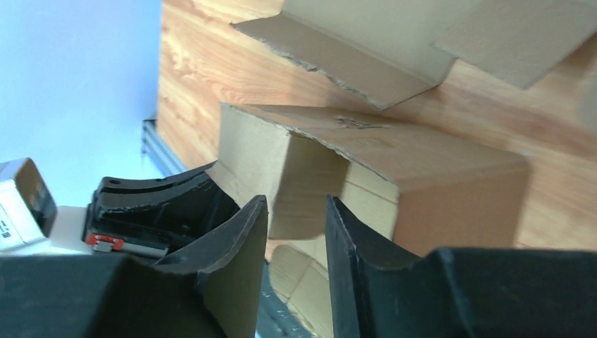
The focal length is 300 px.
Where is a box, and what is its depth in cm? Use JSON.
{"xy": [429, 186], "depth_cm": 12.8}
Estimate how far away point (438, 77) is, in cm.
20.1
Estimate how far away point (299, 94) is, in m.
0.302
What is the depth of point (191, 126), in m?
0.492
